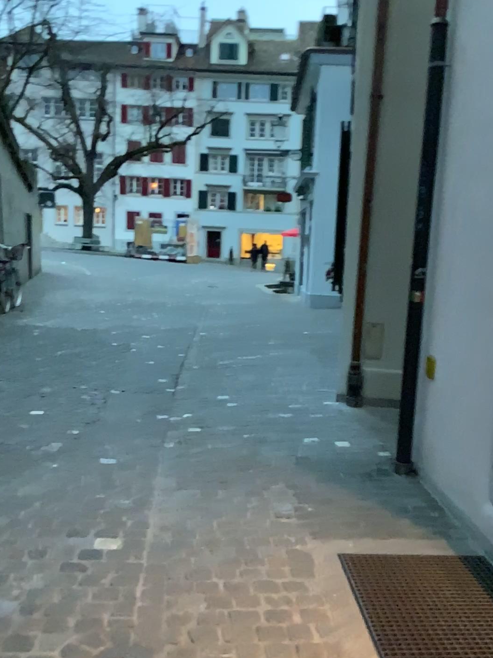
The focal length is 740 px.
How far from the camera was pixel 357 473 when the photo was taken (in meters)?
4.23

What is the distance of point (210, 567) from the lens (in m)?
2.93

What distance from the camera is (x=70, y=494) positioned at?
366 cm

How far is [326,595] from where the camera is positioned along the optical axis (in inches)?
107

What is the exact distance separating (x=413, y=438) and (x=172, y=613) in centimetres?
219

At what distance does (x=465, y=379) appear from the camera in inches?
139

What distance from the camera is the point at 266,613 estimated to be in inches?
102

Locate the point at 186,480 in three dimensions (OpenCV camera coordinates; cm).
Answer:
(-33, 82, 399)

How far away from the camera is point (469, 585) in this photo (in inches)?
113

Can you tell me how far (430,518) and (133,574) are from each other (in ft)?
5.06

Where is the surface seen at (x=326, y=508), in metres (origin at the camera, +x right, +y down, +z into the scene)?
(0.40, 0.90, 3.67)

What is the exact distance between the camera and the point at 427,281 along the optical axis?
4.32 meters

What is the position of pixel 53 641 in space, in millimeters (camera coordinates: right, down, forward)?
(-608, 985, 2326)

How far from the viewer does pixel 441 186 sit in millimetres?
4176
